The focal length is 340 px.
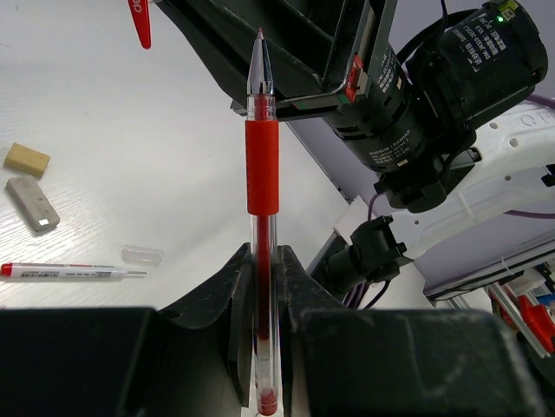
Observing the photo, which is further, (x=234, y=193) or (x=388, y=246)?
(x=234, y=193)

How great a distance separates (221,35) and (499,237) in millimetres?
785

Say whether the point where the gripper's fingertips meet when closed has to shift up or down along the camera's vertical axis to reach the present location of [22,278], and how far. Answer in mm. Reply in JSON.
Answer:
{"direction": "down", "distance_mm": 39}

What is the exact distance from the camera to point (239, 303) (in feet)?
0.281

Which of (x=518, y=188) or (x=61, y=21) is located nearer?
(x=518, y=188)

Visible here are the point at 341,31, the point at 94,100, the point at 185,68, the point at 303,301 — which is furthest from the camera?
the point at 185,68

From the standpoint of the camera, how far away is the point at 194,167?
49.5 cm

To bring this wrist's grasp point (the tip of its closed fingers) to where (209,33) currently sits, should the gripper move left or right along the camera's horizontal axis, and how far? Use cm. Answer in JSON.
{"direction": "left", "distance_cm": 2.1}

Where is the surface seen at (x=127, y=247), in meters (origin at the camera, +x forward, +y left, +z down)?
(0.363, 0.163, 0.036)

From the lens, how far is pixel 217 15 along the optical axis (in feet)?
0.385

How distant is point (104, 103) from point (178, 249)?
21.8 centimetres

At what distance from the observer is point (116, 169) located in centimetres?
40.4

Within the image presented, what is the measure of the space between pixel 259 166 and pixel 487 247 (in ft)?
2.611

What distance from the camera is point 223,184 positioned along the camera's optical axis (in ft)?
1.705

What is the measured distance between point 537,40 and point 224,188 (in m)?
0.404

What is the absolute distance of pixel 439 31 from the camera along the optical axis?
0.203 meters

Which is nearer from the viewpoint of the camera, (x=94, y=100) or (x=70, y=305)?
(x=70, y=305)

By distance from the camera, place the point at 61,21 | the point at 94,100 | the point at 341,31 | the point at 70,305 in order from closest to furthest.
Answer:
the point at 341,31
the point at 70,305
the point at 94,100
the point at 61,21

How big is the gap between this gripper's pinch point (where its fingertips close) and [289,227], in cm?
43.1

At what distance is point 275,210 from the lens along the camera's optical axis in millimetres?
108

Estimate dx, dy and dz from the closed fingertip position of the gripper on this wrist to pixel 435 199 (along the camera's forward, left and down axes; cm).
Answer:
(11.9, -13.0, -2.7)

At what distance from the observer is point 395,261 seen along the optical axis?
0.487m

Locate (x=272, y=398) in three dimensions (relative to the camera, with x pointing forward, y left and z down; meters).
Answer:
(0.126, 0.003, 0.069)

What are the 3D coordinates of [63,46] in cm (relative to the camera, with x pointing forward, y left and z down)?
(44.2, 28.4, -21.9)

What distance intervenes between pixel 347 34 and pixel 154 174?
0.351m

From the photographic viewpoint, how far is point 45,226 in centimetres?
31.2

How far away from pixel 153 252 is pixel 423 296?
0.647 metres
